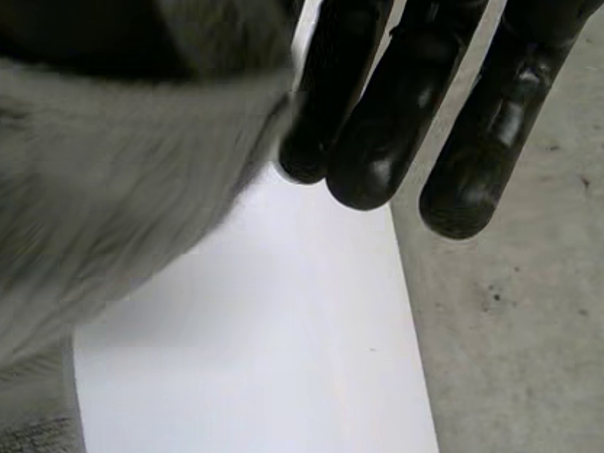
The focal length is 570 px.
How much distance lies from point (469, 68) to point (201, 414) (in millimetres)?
405

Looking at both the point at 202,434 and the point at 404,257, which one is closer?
the point at 202,434

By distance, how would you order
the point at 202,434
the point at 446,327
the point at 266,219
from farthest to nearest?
the point at 446,327 → the point at 266,219 → the point at 202,434

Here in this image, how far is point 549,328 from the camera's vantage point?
472mm

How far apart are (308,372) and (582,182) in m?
0.281

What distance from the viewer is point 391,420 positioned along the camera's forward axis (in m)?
0.443

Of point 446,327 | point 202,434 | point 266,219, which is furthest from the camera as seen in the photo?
point 446,327

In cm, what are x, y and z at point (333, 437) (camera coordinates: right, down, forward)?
(2.0, 13.7, 37.0)

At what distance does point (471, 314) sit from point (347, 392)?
16.1cm

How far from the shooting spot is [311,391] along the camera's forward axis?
363 millimetres

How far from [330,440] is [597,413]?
22.6 centimetres

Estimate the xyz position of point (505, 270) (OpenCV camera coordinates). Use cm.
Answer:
(17.5, 3.8, 49.5)

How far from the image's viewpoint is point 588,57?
1.580 ft

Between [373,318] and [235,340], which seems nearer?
[235,340]

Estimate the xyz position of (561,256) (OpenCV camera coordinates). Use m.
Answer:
(0.213, 0.025, 0.474)

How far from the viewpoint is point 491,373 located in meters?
0.491

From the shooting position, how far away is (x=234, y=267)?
13.03 inches

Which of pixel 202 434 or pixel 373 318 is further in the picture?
pixel 373 318

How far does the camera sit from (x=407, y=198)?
54.9 cm

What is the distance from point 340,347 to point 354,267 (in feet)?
0.251

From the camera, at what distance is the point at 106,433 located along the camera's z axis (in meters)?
0.226

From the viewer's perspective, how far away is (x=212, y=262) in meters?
0.316

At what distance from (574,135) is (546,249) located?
0.319 ft
